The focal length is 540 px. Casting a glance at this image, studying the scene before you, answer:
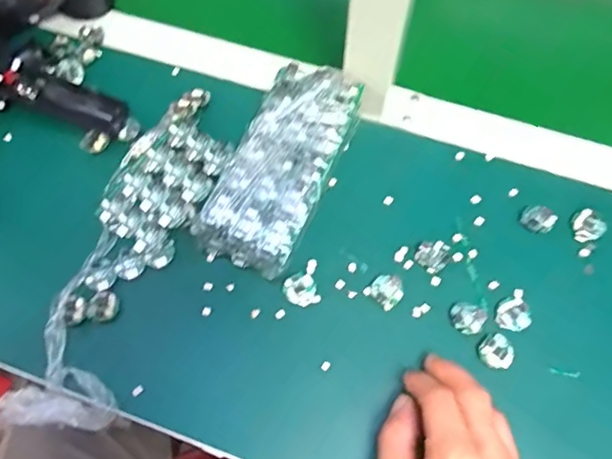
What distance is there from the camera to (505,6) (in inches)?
36.50

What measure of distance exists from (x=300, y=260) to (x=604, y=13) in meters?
0.810

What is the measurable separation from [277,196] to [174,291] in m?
0.110

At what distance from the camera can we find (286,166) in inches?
16.18

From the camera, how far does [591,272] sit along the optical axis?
0.425 meters

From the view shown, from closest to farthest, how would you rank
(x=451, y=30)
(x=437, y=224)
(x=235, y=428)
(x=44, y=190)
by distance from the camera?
1. (x=235, y=428)
2. (x=437, y=224)
3. (x=44, y=190)
4. (x=451, y=30)

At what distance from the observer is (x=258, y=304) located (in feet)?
1.355

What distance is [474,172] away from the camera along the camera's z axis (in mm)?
458

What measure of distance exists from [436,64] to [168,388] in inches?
30.64

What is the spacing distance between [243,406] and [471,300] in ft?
0.620

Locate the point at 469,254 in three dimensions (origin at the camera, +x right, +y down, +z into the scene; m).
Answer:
(0.130, 0.020, 0.429)

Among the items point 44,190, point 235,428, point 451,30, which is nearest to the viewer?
point 235,428

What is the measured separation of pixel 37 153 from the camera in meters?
0.491

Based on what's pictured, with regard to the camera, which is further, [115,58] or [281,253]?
[115,58]

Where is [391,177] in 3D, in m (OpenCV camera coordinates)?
(0.073, -0.044, 0.456)

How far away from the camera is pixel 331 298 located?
416 millimetres

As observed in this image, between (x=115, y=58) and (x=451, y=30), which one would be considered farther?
(x=451, y=30)

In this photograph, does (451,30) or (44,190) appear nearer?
(44,190)

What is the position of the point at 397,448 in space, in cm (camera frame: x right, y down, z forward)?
(5.8, 13.9, 34.1)

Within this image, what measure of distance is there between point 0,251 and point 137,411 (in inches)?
8.93

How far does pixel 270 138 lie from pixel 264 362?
0.172 meters

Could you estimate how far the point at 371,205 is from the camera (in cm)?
44.6

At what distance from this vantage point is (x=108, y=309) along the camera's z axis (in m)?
0.402
